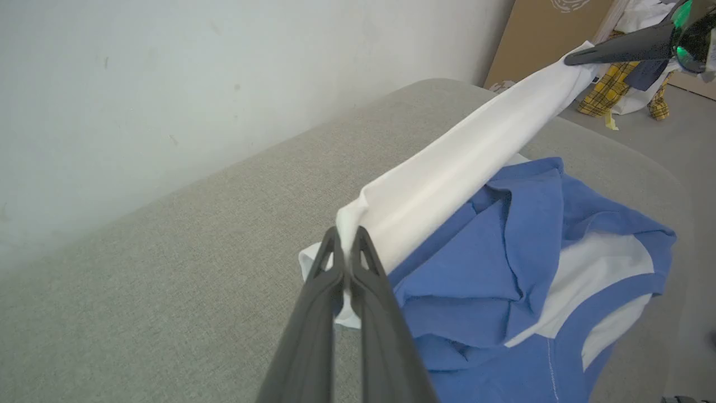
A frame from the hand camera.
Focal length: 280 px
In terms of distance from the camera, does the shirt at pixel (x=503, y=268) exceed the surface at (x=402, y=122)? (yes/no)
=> no
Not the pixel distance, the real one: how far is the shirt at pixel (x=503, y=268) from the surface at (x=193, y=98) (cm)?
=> Best guess: 45.9 centimeters.
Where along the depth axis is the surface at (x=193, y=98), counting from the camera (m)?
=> Maybe 0.409 meters.
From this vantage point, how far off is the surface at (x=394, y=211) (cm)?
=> I'd say 13.8 centimeters.
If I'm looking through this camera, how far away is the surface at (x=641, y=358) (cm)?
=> About 21.1 centimeters.
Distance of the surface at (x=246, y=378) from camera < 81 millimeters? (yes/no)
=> no
